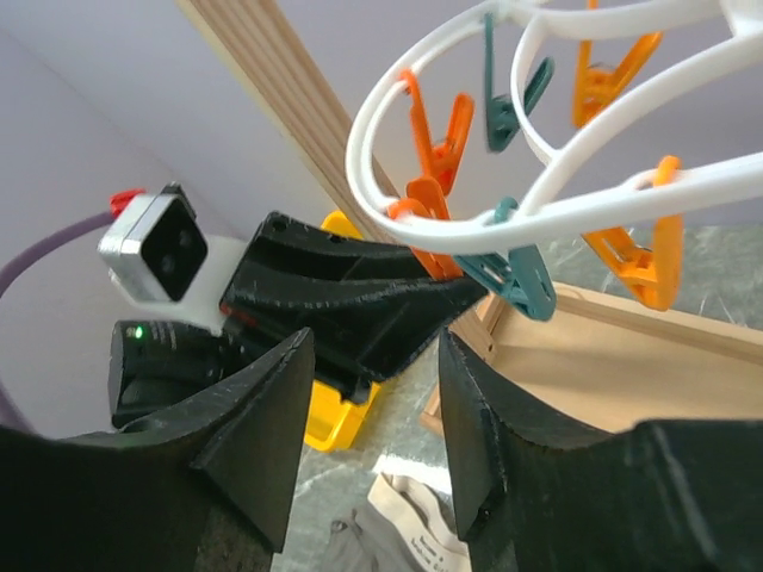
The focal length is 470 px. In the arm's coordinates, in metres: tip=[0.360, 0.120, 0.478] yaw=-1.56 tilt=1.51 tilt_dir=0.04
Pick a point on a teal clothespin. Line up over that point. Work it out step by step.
Teal clothespin: at (520, 279)
Spot straight below the gripper: (589, 536)
Gap right in the image ~ 0.043 m, ignoring height (the point only appears left of the landing spot because of the viewpoint)
Gap up in the image ~ 0.033 m
Image right, in the arm's axes = (cos(yaw), sin(yaw)) = (cos(-1.56), sin(-1.56)) = (0.011, -1.000)
Image up, in the arm's axes = (-sin(yaw), cos(yaw)) = (1.000, 0.011)
Move = gap right * image right + gap up * image up = 0.043 * (0.011, -1.000) + 0.033 * (1.000, 0.011) = (0.033, -0.043) m
Goal = tip + move = (0.360, 0.120) + (0.033, -0.043) = (0.393, 0.077) m
Length of the move = sqrt(0.033**2 + (-0.043)**2) = 0.054 m
Lined up before moving (within 0.02 m)? 0.054 >= 0.02, so no
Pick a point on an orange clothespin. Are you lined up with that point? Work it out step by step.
Orange clothespin: at (650, 273)
Spot straight below the gripper: (589, 536)
Gap right in the image ~ 0.085 m
Gap up in the image ~ 0.024 m
Image right, in the arm's axes = (cos(yaw), sin(yaw)) = (cos(-1.56), sin(-1.56)) = (0.011, -1.000)
Image up, in the arm's axes = (-sin(yaw), cos(yaw)) = (1.000, 0.011)
Move = gap right * image right + gap up * image up = 0.085 * (0.011, -1.000) + 0.024 * (1.000, 0.011) = (0.025, -0.085) m
Goal = tip + move = (0.360, 0.120) + (0.025, -0.085) = (0.385, 0.035) m
Length of the move = sqrt(0.025**2 + (-0.085)**2) = 0.089 m
Lined up (within 0.02 m)? 0.089 >= 0.02, so no
